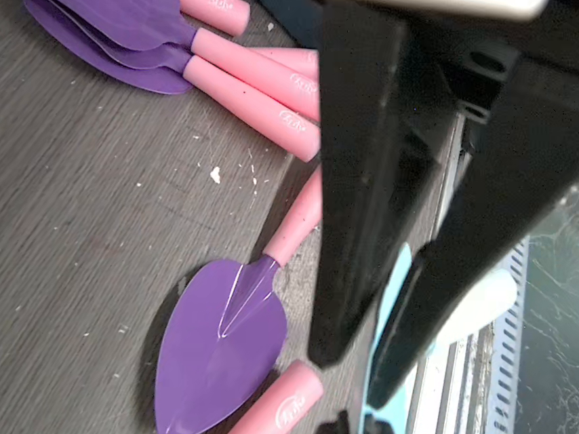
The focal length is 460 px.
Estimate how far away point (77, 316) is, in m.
0.239
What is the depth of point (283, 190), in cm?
33.7
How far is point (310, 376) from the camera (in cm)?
26.7
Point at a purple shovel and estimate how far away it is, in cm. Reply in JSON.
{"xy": [227, 328], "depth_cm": 27.8}
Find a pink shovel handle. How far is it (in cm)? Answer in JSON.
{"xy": [281, 407], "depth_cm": 25.7}
